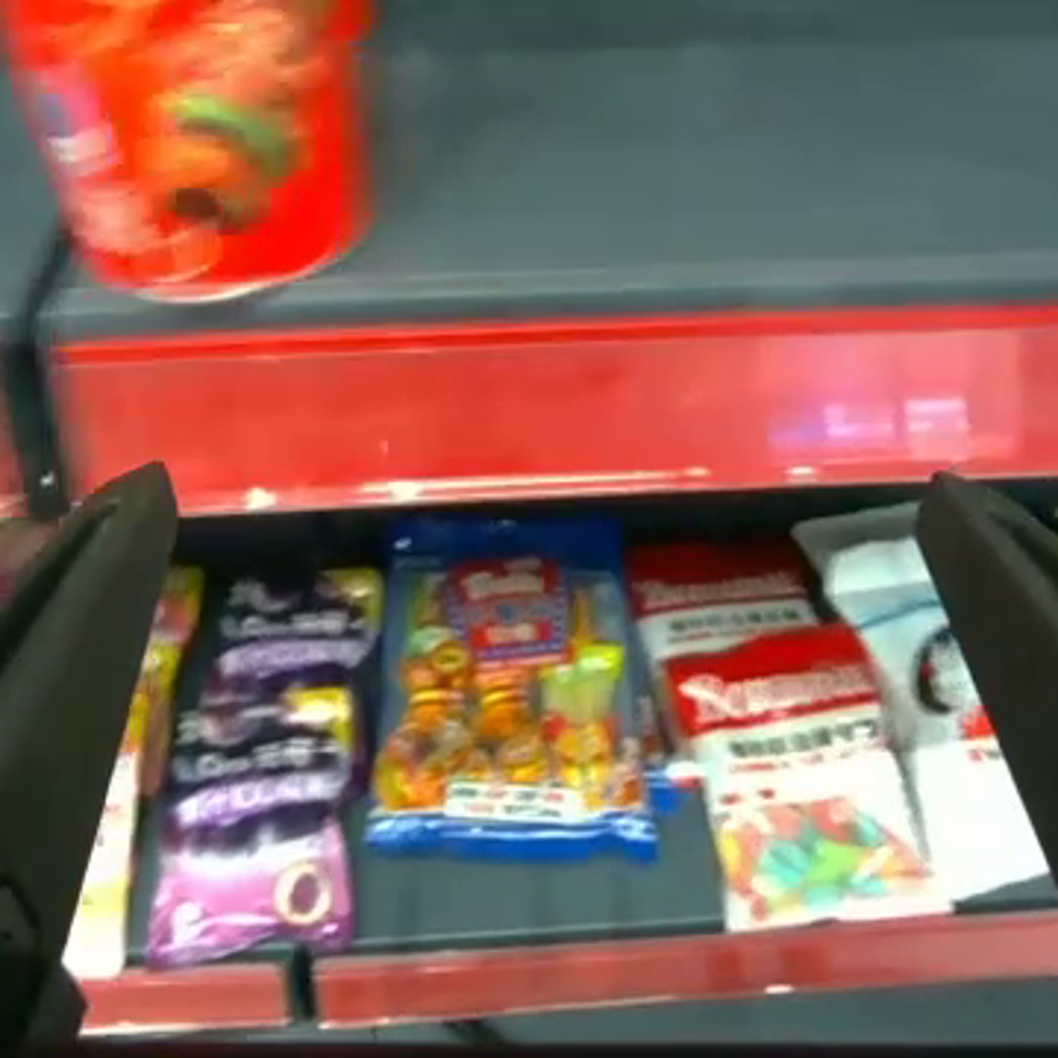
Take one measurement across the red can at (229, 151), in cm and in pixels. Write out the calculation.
True span ≈ 6.6 cm
Edges: (45, 151), (365, 151)
Span in pixels = 365 - 45 = 320 px
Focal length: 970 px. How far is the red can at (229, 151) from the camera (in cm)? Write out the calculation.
Distance from the camera = focal length * true span / span in pixels = 970 * 6.6 / 320 = 20.0 cm
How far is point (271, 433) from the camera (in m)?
0.211
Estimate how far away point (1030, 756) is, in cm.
10.1
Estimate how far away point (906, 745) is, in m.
0.567
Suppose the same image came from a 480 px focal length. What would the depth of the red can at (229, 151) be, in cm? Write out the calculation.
Distance from the camera = focal length * true span / span in pixels = 480 * 6.6 / 320 = 9.9 cm
